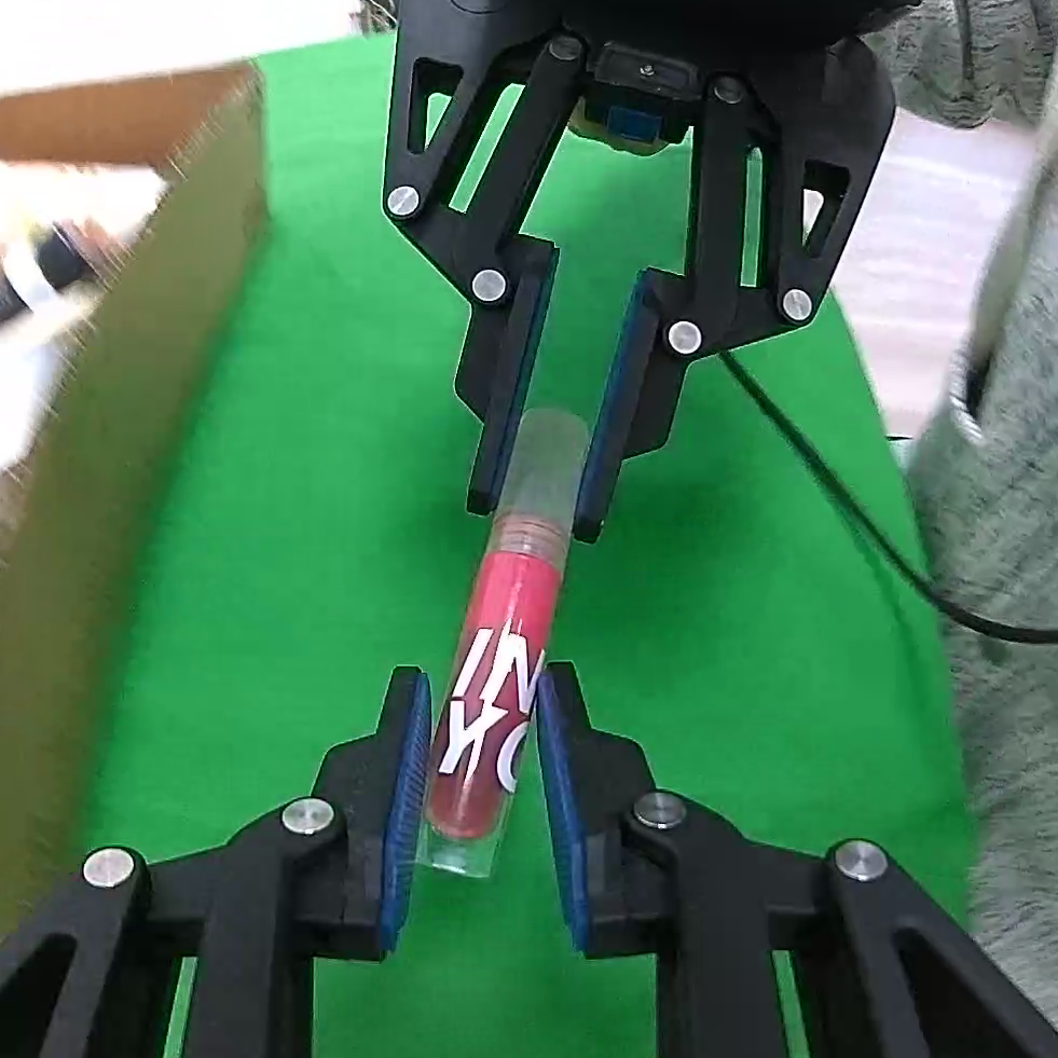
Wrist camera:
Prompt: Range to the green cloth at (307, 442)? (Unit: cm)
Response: approximately 24.9 centimeters

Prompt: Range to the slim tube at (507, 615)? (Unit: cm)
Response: approximately 13.6 centimeters

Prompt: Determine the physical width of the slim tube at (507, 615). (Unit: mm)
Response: approximately 18 millimeters

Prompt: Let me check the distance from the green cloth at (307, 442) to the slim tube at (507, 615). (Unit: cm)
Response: approximately 14.4 centimeters

